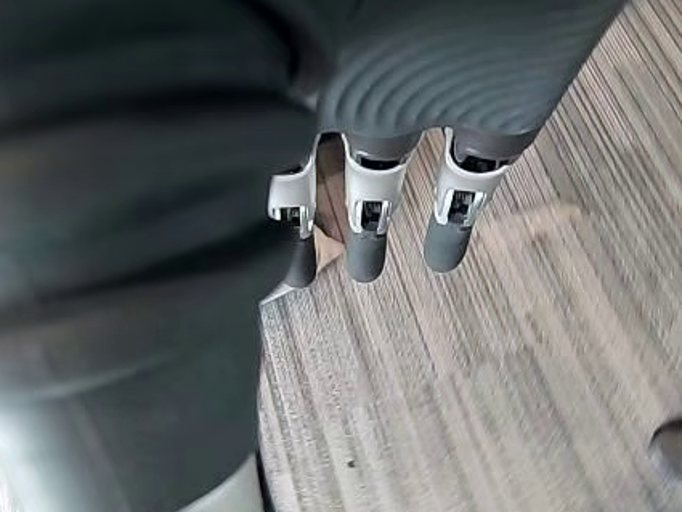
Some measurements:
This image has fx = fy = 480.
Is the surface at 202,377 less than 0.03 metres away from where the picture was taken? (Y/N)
N
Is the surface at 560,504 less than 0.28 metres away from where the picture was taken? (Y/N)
N
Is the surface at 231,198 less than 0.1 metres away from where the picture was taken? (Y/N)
Y
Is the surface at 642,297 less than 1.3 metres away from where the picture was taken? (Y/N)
Y
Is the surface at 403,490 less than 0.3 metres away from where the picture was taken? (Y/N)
N
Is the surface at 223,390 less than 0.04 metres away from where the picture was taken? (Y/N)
N
